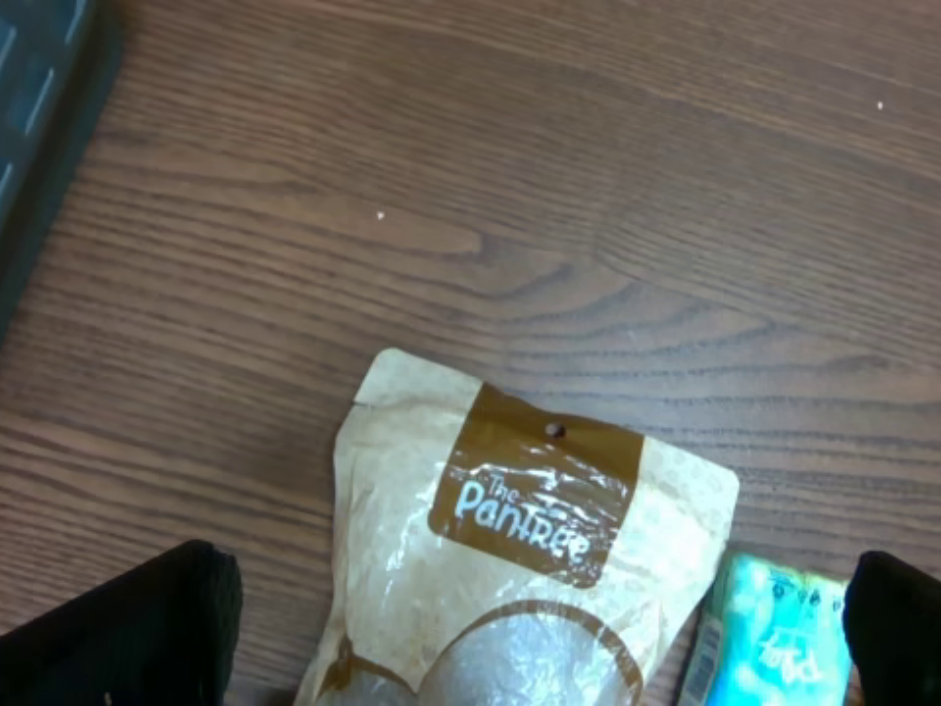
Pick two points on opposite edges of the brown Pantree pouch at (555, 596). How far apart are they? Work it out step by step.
True span ~ 13.3 cm
Opposite edges: (335, 524), (674, 636)
Span in pixels = sqrt((674 - 335)**2 + (636 - 524)**2) = 357 px
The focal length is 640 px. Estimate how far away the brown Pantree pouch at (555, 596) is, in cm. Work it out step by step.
Distance = focal length * true span / span in pixels = 640 * 13.3 / 357 = 23.8 cm
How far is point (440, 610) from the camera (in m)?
0.22
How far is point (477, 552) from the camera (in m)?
0.22
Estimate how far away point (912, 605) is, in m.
0.08
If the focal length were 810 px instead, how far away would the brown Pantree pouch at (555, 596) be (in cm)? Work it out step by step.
Distance = focal length * true span / span in pixels = 810 * 13.3 / 357 = 30.2 cm
